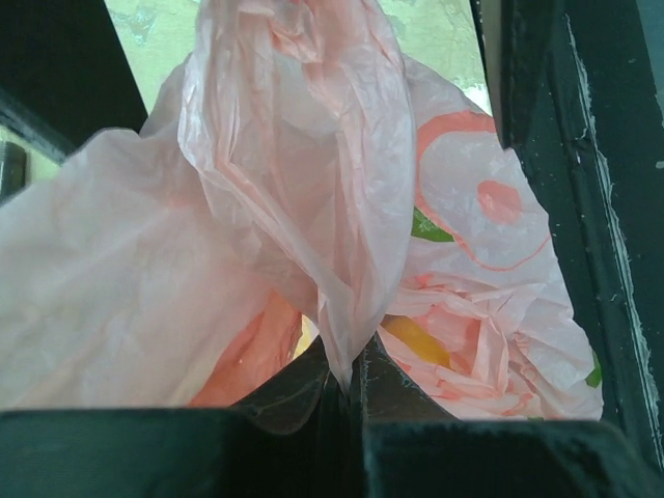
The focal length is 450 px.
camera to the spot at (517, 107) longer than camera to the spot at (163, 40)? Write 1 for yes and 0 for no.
0
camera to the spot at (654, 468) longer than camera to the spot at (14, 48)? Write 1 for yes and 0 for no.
1
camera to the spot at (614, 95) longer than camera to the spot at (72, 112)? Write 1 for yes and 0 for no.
1
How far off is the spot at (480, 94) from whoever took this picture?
31.4 cm.
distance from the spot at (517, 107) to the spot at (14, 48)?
9.8 cm or so.
